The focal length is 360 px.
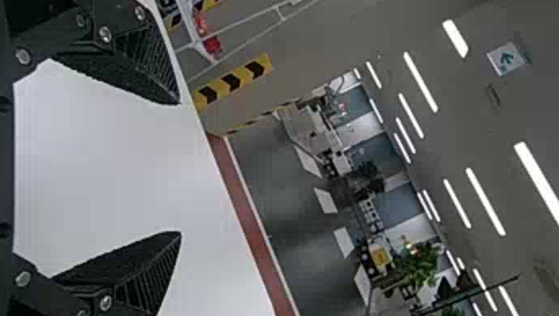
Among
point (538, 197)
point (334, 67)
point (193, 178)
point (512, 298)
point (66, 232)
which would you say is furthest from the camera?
point (512, 298)

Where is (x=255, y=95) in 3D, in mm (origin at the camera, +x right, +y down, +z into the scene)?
(-182, -487, 2792)

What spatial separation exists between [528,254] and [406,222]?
8.640 metres

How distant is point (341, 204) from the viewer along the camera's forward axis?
9.626 metres

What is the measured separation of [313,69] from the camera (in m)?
2.748

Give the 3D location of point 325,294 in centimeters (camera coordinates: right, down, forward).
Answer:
(55.6, 164.2, 419.3)

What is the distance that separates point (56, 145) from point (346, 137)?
13.877m

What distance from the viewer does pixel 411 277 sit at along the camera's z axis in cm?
812.2

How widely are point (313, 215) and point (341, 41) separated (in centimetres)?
364.5

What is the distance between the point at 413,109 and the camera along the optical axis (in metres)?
7.998

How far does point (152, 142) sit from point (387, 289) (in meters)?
8.611

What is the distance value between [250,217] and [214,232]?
103.49 inches

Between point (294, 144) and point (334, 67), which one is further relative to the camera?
point (294, 144)

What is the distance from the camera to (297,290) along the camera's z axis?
337.1 centimetres

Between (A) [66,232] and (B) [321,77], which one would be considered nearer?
(A) [66,232]

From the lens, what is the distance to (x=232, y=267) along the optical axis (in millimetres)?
575

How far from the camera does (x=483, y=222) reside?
6529 mm

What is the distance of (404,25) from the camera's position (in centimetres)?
265.4

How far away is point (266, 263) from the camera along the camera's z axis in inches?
118.71

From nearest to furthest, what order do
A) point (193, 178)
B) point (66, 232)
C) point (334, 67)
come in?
point (66, 232)
point (193, 178)
point (334, 67)

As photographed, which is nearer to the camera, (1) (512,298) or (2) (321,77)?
(2) (321,77)

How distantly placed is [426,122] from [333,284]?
433.4cm

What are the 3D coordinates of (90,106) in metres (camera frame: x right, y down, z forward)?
(-0.228, -0.062, 0.450)
